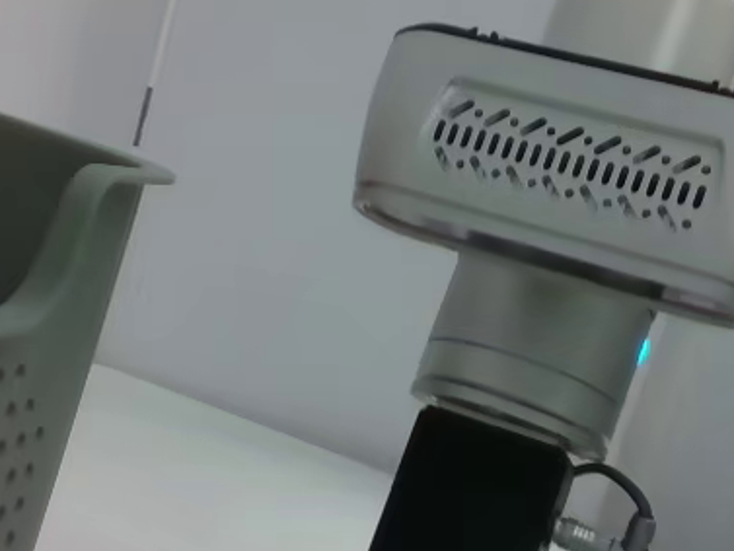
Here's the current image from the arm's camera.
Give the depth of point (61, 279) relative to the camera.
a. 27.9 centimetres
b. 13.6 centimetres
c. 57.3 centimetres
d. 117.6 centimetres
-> a
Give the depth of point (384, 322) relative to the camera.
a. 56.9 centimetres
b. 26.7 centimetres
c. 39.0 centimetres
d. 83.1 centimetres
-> d
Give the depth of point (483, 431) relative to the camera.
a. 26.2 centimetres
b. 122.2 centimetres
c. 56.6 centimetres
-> a
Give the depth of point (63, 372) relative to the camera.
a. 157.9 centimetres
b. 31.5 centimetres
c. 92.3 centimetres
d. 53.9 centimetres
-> b
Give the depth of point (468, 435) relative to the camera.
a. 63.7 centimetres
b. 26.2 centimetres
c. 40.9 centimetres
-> b
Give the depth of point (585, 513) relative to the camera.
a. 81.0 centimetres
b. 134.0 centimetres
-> a
